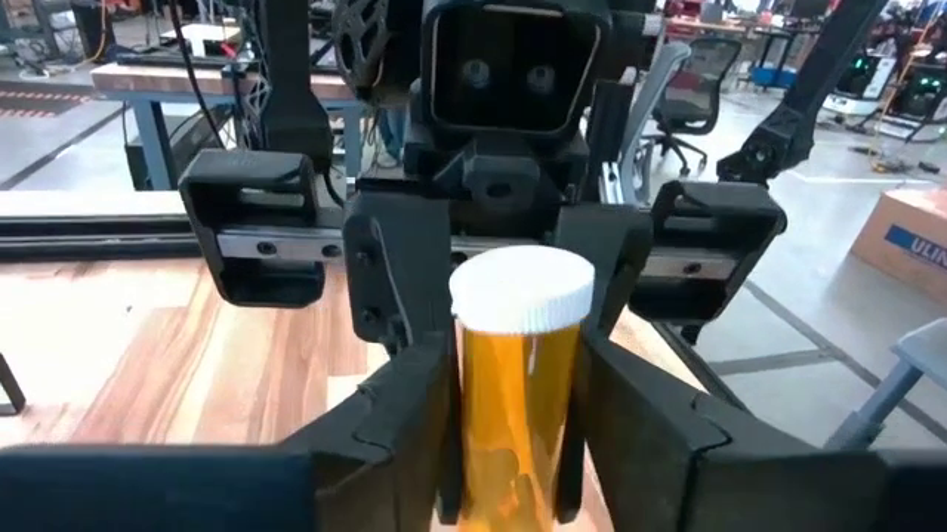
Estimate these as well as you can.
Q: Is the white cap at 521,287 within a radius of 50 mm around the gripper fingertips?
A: yes
